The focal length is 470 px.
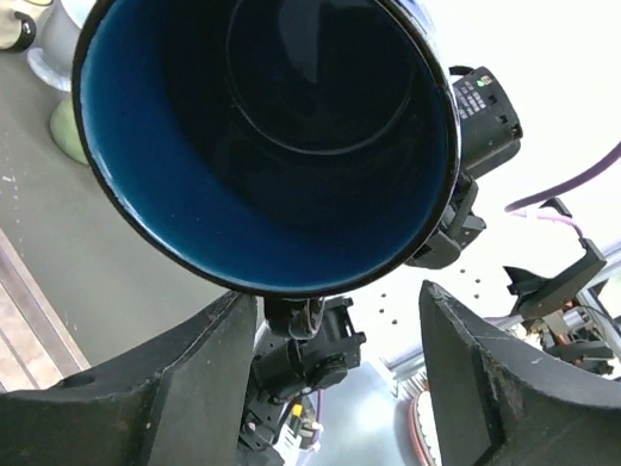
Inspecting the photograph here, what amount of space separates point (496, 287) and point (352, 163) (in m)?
0.421

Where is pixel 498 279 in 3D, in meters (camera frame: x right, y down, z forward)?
(0.217, 0.054, 0.526)

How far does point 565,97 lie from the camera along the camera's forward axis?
68.0 centimetres

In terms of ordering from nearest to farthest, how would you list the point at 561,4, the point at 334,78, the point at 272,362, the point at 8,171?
the point at 334,78 → the point at 8,171 → the point at 272,362 → the point at 561,4

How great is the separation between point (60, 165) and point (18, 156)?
4.6 cm

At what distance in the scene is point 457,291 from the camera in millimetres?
533

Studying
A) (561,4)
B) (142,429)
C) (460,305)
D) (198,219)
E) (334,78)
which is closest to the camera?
(142,429)

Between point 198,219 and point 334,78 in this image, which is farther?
point 334,78

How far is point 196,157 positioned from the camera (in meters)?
0.150

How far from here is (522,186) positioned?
0.746 meters

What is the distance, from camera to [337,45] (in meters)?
0.153

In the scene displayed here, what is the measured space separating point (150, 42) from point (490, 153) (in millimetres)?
239

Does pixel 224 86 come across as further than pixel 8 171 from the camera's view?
No

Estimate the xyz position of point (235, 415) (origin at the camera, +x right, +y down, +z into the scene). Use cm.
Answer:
(-2.0, 4.8, 12.3)

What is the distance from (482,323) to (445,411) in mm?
24

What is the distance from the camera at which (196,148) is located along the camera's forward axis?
15.1 cm

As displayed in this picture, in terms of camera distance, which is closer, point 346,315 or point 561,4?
point 346,315

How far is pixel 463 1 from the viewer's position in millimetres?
660

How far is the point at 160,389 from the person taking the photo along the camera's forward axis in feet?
0.245

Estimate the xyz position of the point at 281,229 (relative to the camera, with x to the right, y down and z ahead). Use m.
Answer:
(-0.009, -0.001, 0.149)

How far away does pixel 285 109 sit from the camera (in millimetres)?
167

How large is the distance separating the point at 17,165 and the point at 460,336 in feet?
1.702

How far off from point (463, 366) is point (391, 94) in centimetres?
10.0
